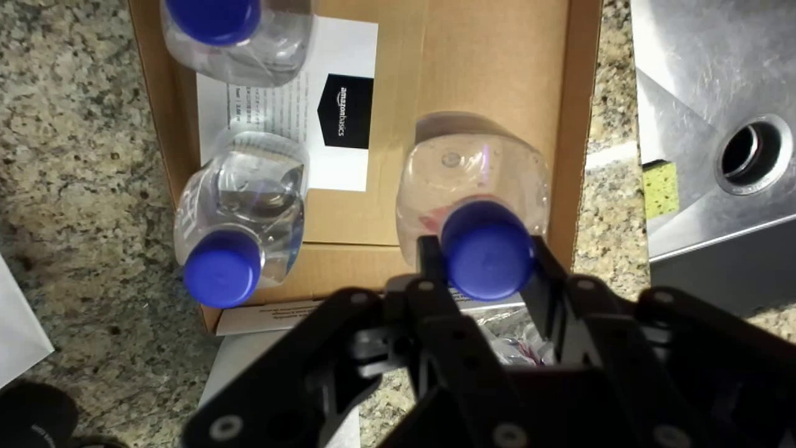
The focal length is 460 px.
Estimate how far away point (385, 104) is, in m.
0.352
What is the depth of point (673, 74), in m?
0.567
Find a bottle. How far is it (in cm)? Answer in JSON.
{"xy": [244, 196], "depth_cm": 25.3}
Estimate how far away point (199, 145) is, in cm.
35.9
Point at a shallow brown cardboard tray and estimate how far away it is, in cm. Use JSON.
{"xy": [487, 58], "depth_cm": 37.2}
